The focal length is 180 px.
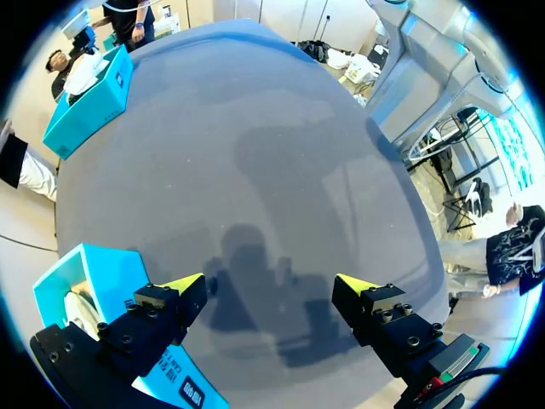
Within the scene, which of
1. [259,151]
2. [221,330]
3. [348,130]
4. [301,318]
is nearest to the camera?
[221,330]

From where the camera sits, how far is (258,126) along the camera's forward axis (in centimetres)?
35.1

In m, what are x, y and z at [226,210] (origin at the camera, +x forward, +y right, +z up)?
(0.297, -0.074, -0.003)

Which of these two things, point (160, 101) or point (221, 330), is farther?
point (160, 101)

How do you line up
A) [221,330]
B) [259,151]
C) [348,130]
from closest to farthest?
[221,330]
[259,151]
[348,130]

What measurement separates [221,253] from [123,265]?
0.17m

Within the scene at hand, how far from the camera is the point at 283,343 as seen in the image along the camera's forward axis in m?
0.25

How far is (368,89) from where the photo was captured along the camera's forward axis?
1.67m

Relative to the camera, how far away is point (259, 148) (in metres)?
0.34

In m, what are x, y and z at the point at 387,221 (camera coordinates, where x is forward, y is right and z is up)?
(0.330, 0.249, -0.027)

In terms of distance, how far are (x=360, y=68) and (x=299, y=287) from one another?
2.37m

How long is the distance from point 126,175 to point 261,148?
297 mm

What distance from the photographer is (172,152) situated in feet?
1.03

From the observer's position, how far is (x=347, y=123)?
38.9cm

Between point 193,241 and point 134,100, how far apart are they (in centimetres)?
47.1

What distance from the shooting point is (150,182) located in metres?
0.29

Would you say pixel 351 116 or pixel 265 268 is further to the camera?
pixel 351 116

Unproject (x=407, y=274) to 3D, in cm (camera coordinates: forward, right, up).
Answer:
(30.4, 31.2, -15.2)

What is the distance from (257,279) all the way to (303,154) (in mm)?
249

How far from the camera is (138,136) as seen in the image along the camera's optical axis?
31.5cm

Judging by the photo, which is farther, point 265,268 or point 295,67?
point 295,67

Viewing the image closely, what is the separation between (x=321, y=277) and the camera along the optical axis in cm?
28.6

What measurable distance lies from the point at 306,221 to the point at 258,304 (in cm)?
16.3
